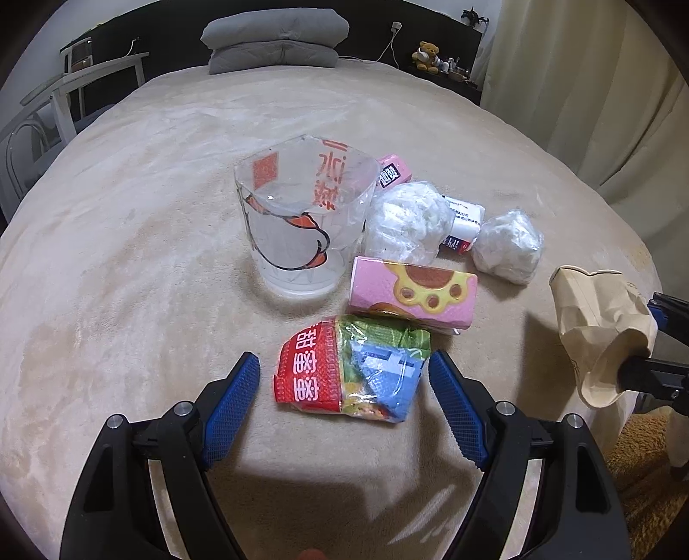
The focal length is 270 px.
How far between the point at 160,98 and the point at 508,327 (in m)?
0.920

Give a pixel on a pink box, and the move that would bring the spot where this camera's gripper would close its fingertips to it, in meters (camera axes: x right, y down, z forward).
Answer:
(393,172), offset (0.039, -0.129, 0.071)

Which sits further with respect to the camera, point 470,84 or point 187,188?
point 470,84

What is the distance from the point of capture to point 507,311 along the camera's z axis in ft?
0.524

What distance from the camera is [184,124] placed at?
0.302 meters

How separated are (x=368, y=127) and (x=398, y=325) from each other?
310mm

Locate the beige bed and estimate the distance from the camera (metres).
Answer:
(129, 259), 0.144 metres

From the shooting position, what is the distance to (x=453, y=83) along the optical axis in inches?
53.91

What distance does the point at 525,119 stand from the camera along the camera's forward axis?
1.142 m

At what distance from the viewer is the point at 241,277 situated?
0.153m

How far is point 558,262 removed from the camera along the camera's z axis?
212 mm

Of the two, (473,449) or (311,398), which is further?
(311,398)

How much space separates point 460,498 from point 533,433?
7.1 centimetres

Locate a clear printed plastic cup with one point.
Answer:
[297, 223]

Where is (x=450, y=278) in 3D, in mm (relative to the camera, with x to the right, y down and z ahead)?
(49, -4, 118)

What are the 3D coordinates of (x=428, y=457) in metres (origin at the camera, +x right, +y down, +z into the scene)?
(0.040, 0.082, 0.106)

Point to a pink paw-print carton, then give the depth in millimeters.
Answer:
(413, 293), 117 millimeters

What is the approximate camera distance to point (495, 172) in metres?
0.316

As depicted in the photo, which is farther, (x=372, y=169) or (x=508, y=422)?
(x=372, y=169)

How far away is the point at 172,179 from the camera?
202 mm

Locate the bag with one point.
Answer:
(598,328)

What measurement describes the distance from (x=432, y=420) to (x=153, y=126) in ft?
1.792
